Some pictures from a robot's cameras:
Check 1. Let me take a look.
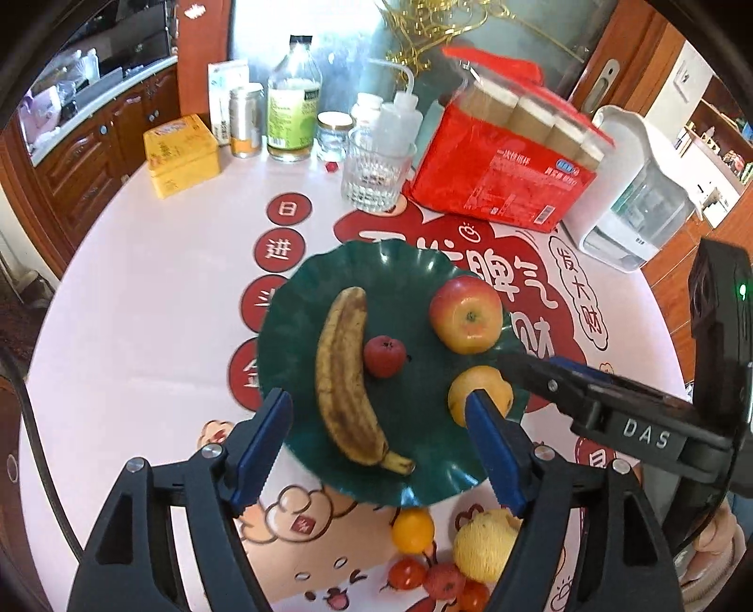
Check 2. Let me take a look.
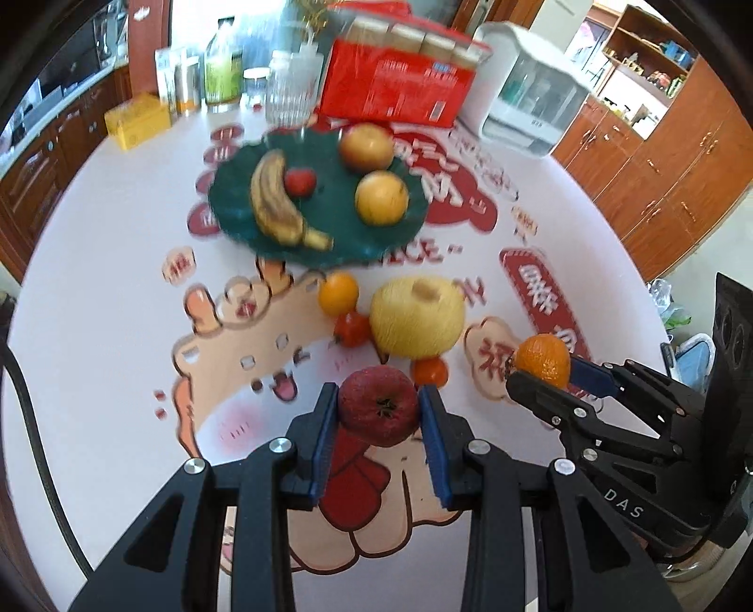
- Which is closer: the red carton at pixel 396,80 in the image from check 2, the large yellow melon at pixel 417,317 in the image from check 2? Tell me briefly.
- The nearer one is the large yellow melon.
